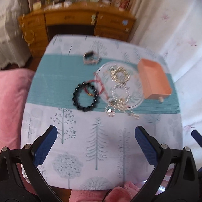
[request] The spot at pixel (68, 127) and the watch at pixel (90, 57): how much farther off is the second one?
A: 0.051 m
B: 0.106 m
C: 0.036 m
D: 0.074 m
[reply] B
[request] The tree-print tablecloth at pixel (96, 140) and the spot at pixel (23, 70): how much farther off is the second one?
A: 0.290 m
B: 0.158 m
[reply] B
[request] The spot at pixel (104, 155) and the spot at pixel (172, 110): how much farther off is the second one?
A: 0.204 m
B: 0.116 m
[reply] B
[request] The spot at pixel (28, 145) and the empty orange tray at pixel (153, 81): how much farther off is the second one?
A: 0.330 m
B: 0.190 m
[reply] A
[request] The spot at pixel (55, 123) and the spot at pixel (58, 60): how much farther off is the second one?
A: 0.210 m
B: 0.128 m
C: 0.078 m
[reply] C
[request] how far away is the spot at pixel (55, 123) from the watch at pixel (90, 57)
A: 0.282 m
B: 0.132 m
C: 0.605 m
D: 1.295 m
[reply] A
